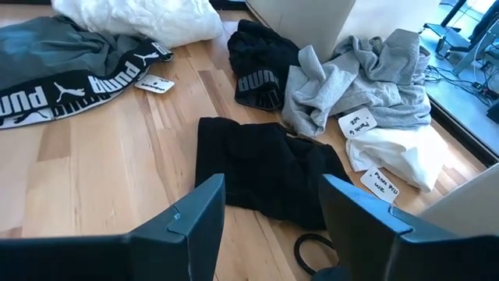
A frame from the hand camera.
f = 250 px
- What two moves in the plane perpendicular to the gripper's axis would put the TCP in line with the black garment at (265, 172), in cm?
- Right 0.2 cm; down 7.6 cm.
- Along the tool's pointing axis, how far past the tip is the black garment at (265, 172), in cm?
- 15.9 cm.
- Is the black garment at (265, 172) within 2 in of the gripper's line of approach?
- Nope.
